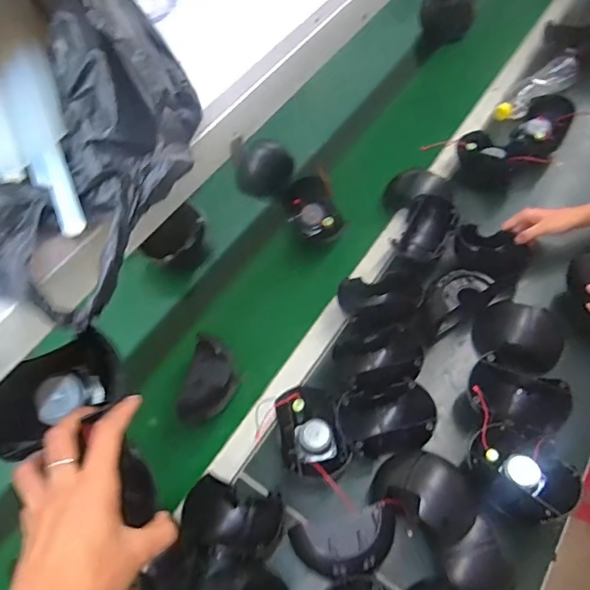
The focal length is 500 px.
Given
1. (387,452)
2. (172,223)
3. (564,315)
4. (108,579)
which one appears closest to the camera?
(108,579)

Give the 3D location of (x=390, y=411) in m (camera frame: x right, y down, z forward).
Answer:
(0.141, 0.172, 0.732)

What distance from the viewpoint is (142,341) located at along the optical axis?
0.873 metres

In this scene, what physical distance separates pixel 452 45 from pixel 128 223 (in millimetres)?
1236

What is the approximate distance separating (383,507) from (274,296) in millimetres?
448

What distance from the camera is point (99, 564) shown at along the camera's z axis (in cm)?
32.3

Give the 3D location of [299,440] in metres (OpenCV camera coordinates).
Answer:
(0.006, 0.204, 0.694)

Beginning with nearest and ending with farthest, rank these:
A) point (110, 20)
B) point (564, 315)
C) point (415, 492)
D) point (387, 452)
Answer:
1. point (110, 20)
2. point (415, 492)
3. point (387, 452)
4. point (564, 315)

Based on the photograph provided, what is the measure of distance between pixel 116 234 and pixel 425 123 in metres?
1.066

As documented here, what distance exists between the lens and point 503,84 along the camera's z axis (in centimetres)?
116.1

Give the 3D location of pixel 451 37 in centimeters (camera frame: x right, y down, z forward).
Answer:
(39.0, -64.4, 124.0)

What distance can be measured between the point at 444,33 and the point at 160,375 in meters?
1.069

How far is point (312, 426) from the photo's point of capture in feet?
2.296

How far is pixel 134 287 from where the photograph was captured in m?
0.875

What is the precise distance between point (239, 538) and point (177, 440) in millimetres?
288

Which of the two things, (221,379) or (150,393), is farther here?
(150,393)

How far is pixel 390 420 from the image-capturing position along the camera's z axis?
72.6cm

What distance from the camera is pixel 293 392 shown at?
703 millimetres

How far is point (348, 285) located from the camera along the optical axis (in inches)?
31.41

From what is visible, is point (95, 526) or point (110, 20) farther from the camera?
point (95, 526)

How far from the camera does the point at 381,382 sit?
2.257 feet

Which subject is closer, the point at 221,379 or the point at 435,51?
the point at 221,379

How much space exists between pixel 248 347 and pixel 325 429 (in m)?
0.273
